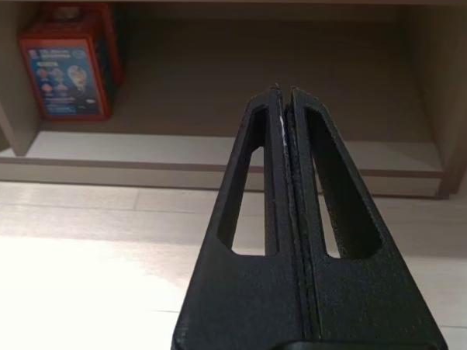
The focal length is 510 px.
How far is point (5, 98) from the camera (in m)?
0.879
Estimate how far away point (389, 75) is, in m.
1.095
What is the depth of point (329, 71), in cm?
111.0
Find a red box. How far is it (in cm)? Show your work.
Pixel: (63, 46)
Edge pixels: (58, 22), (80, 120)
Size in the image = √((80 − 58)² + (120 − 22)²) = 100 px
Physical size ≈ 19.5 cm
Depth = focal length × physical size / size in the image = 510 × 19.5 / 100 = 99.5 cm
